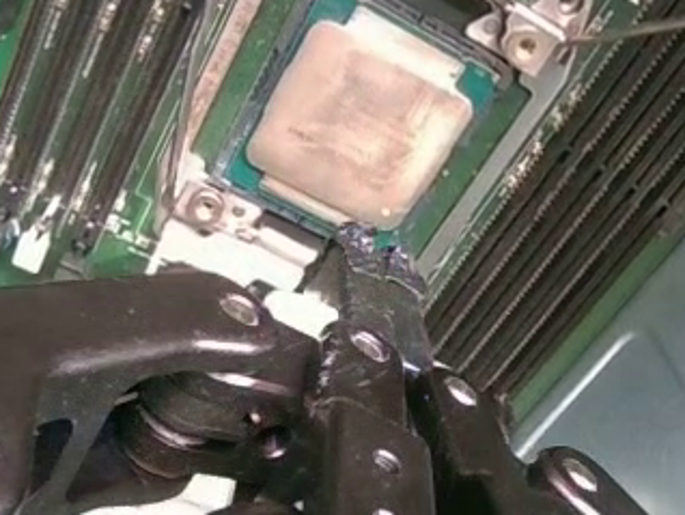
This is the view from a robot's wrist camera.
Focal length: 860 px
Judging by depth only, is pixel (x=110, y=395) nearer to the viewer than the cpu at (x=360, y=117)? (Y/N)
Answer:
Y
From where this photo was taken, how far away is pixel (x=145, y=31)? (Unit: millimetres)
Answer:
Maybe 197mm.
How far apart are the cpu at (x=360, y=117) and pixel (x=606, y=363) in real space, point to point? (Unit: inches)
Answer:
The distance is about 3.9in.
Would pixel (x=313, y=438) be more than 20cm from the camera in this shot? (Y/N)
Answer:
N
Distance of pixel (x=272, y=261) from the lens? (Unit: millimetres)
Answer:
Pixel (x=272, y=261) sits about 219mm away.
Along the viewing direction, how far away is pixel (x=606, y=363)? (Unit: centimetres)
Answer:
23.7cm, roughly.
